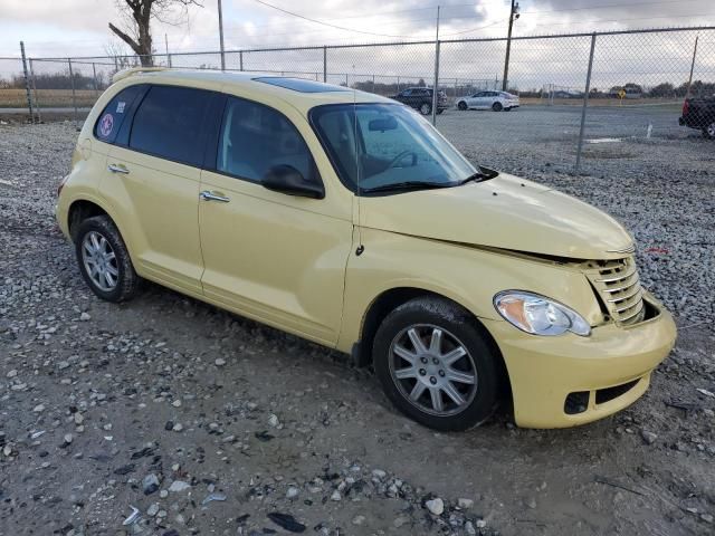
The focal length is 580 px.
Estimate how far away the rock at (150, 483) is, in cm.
279.1
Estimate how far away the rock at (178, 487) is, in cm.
278.7
